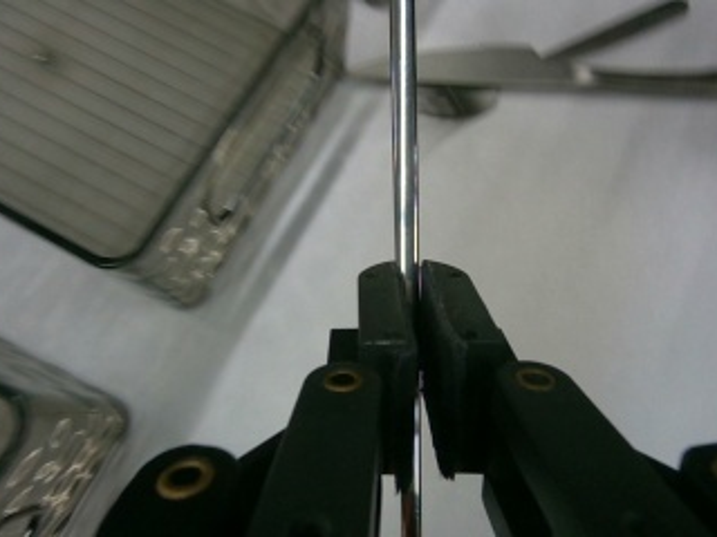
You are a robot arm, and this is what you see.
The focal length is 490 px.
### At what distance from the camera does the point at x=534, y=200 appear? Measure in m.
0.237m.

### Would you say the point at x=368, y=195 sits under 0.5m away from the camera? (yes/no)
Yes.

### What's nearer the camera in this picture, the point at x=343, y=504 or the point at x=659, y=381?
The point at x=343, y=504.

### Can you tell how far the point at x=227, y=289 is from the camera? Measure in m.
0.217m.

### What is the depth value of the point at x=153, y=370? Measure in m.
0.206m.

